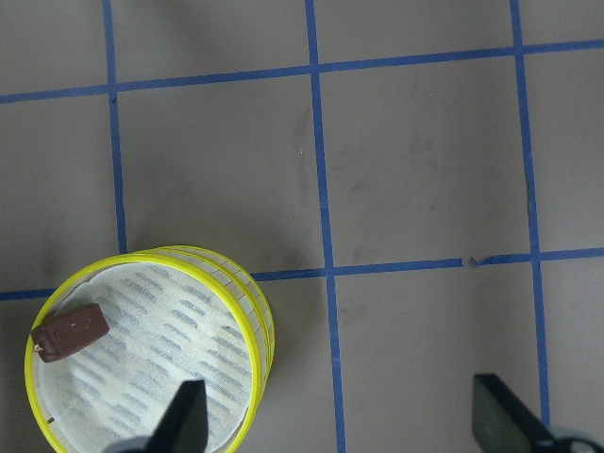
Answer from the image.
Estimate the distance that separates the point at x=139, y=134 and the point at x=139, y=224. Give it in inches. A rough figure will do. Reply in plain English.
My estimate is 4 inches.
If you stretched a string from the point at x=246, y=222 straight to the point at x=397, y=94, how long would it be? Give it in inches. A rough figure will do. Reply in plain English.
That's roughly 9 inches.
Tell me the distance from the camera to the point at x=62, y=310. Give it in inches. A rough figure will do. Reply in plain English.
About 16 inches from the camera.
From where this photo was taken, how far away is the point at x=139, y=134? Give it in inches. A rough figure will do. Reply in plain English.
Somewhere near 21 inches.
